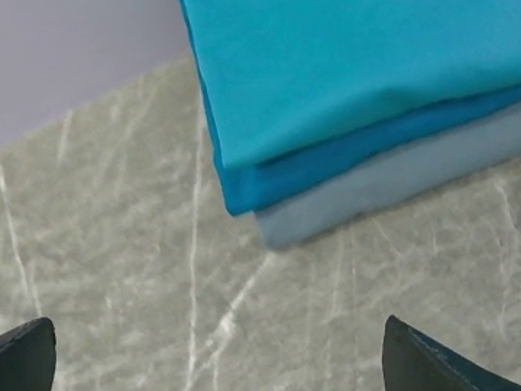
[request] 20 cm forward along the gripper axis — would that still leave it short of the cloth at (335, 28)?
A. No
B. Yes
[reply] B
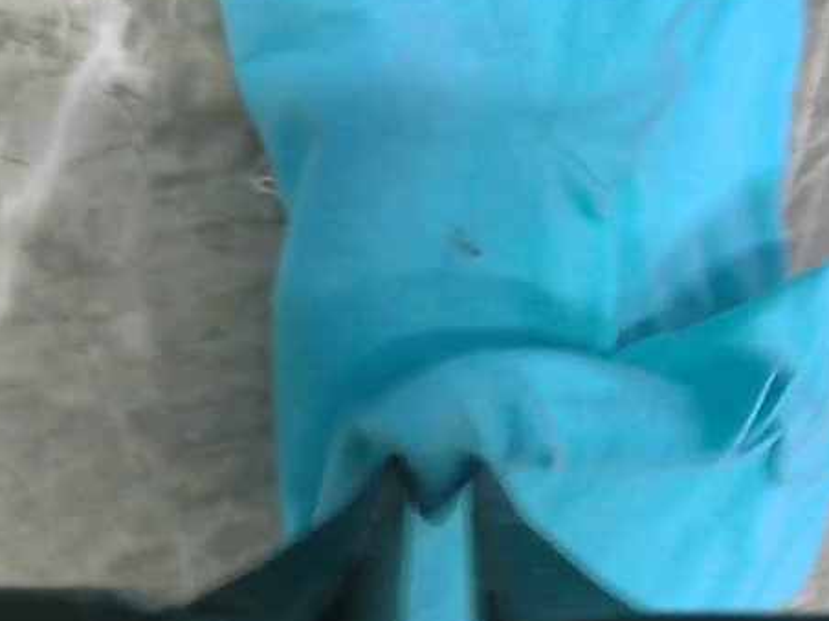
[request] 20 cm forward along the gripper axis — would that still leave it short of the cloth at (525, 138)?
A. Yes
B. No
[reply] B
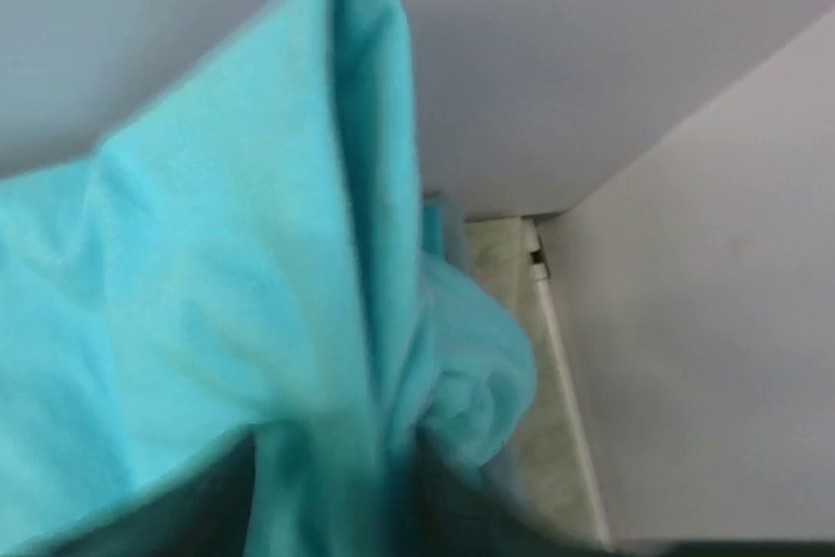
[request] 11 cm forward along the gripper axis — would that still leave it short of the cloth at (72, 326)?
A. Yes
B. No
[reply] B
